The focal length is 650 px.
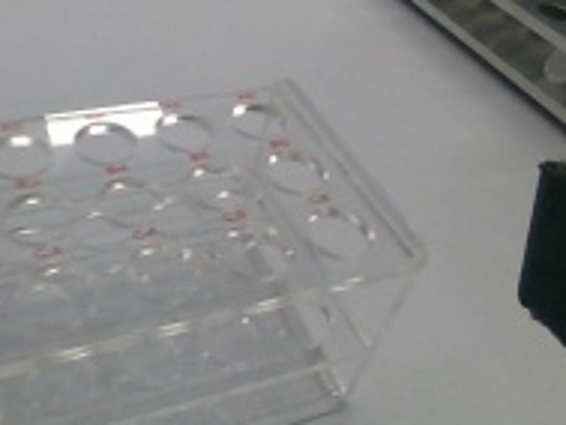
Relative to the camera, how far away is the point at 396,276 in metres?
0.169

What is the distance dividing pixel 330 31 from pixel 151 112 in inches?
8.89

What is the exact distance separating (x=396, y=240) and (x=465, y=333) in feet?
0.304

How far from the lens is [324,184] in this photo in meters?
0.186

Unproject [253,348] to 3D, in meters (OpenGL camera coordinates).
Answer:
(-0.010, -0.042, -0.202)

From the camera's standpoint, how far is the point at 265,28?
0.380 m

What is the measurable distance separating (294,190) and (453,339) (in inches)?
3.98

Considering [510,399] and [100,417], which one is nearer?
[100,417]

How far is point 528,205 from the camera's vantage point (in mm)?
313

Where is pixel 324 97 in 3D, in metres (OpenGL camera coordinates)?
(0.021, 0.060, -0.342)

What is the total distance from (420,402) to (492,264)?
0.257 feet

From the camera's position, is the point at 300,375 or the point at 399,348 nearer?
the point at 300,375

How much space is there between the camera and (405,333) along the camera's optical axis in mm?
244

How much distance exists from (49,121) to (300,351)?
0.104 meters

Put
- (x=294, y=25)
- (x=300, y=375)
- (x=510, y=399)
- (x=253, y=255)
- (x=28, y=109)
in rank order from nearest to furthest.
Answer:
(x=253, y=255), (x=300, y=375), (x=510, y=399), (x=28, y=109), (x=294, y=25)

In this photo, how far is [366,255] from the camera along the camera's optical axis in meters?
0.170

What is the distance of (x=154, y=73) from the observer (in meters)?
0.327

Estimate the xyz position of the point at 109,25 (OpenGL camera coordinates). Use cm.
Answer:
(-9.8, 10.5, -35.2)

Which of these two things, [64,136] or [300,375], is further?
[300,375]

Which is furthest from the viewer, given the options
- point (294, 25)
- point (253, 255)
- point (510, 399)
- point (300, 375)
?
point (294, 25)

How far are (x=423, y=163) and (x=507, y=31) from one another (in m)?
0.117

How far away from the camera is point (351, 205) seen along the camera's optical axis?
18.1 cm

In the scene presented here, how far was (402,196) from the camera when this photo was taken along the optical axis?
0.981ft
